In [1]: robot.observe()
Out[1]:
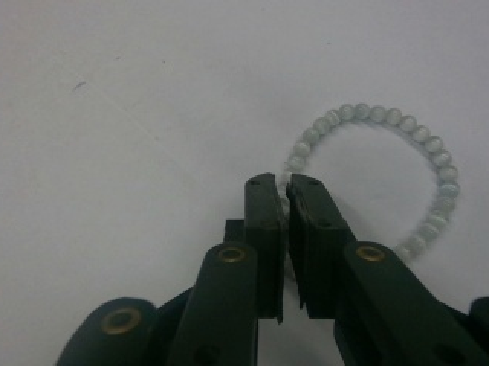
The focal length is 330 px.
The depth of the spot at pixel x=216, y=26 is 142mm.
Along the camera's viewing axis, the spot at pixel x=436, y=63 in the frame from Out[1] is 130mm out.
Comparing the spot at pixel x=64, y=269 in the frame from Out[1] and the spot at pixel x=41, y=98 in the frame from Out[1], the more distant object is the spot at pixel x=41, y=98 in the frame from Out[1].
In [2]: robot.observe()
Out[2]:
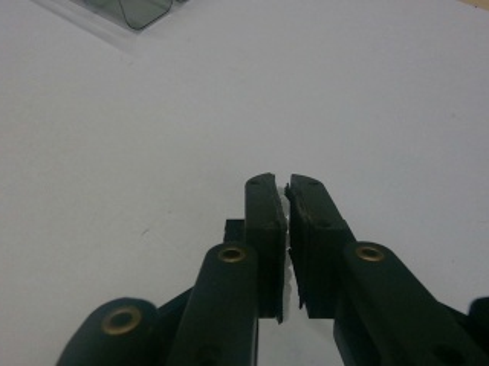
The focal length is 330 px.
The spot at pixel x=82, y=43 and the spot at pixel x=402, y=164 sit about 295mm from each other.
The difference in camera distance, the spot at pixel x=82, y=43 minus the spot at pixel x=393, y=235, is 107mm.
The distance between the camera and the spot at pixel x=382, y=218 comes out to 206mm.
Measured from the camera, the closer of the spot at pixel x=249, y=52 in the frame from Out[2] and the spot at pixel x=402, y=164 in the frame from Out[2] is the spot at pixel x=402, y=164 in the frame from Out[2].
